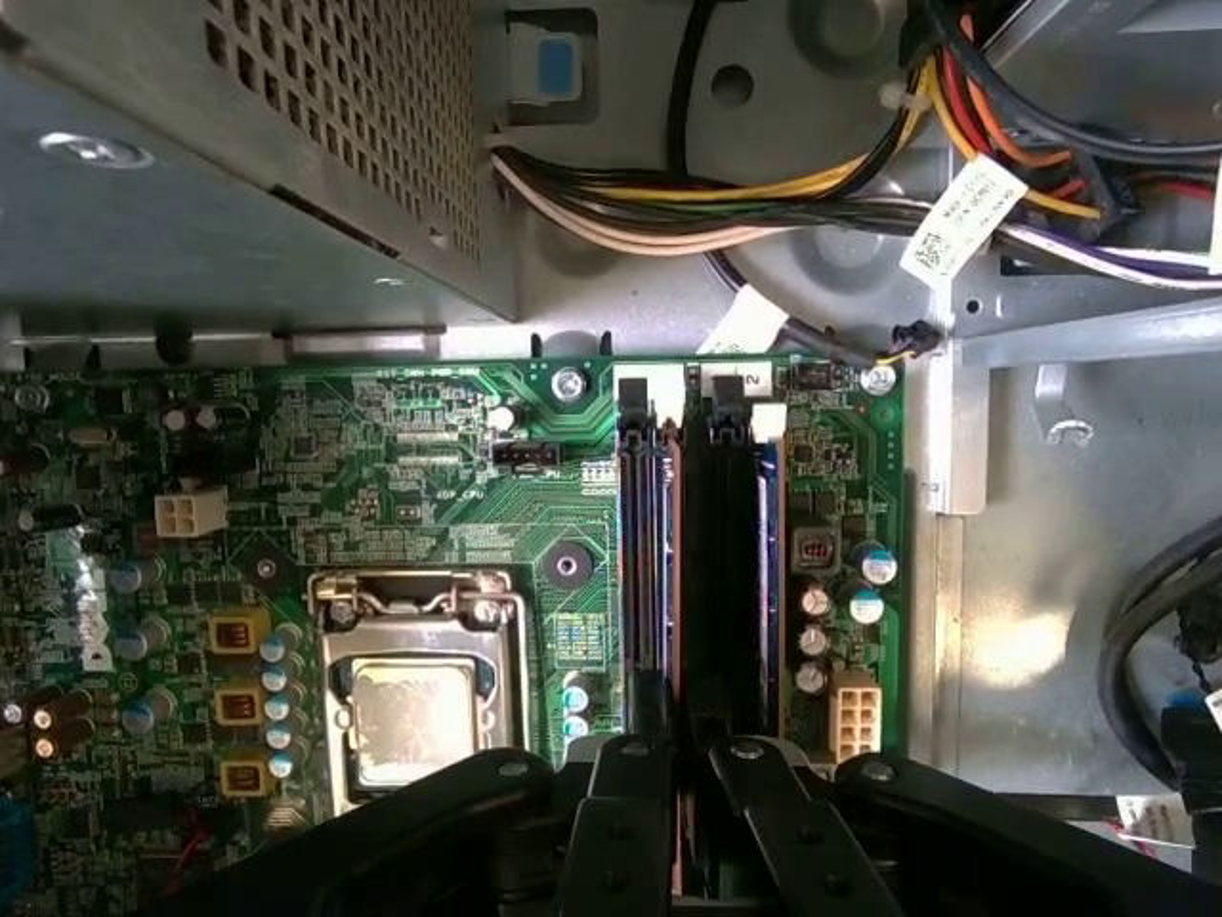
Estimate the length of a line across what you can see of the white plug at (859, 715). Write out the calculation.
True size ≈ 1.2 cm
Edges: (829, 715), (881, 715)
Size in the image = 881 - 829 = 52 px
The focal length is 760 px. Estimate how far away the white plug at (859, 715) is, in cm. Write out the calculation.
Depth = focal length * true size / size in the image = 760 * 1.2 / 52 = 17.5 cm
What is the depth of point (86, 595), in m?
0.189
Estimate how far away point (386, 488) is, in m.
0.183
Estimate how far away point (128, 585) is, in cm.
17.9
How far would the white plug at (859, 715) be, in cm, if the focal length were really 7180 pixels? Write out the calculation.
Depth = focal length * true size / size in the image = 7180 * 1.2 / 52 = 165.7 cm
